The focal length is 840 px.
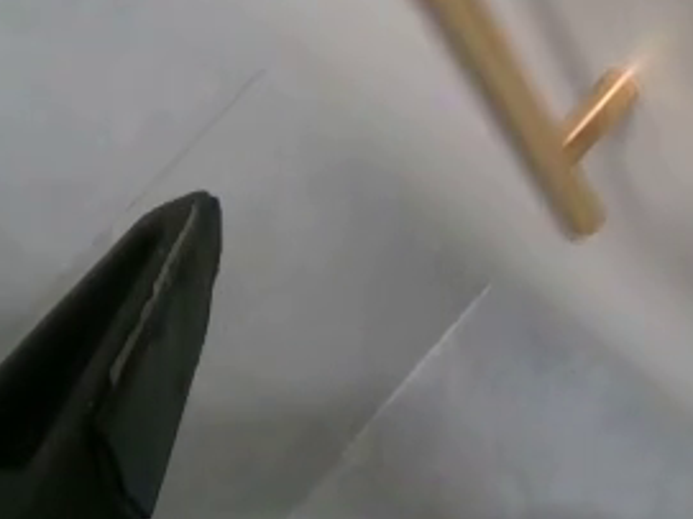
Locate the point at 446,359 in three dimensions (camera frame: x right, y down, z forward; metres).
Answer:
(0.106, 0.104, 0.874)

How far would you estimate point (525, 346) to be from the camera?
2.724ft

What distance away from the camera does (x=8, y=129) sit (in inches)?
22.43

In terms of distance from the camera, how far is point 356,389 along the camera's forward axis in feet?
2.841

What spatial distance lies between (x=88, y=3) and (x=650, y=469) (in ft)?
1.877

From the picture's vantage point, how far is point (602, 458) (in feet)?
2.421

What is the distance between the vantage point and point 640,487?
708 millimetres

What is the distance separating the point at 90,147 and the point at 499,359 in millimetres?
443

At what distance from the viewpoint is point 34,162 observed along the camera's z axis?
58.8cm

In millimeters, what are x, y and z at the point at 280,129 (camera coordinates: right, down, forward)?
(-49, -101, 660)

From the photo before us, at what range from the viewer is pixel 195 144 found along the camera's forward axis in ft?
2.076

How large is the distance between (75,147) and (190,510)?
0.398 metres

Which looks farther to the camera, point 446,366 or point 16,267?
point 446,366

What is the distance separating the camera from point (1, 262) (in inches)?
24.27

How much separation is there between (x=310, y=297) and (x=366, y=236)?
0.075 metres

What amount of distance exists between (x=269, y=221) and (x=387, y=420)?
29.0 cm

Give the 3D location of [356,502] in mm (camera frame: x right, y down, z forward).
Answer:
(13, 246, 862)

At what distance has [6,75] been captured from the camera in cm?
55.3

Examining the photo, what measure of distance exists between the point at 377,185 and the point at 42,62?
0.954ft

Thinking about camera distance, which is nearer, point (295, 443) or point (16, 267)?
point (16, 267)
